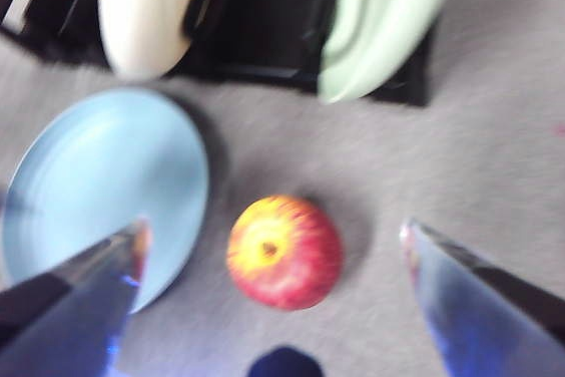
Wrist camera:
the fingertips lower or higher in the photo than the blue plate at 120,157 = lower
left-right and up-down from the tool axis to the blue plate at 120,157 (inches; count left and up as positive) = 5.5, -3.4
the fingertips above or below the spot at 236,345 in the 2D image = above
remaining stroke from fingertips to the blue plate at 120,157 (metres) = 0.258
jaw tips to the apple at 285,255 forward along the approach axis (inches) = 4.3
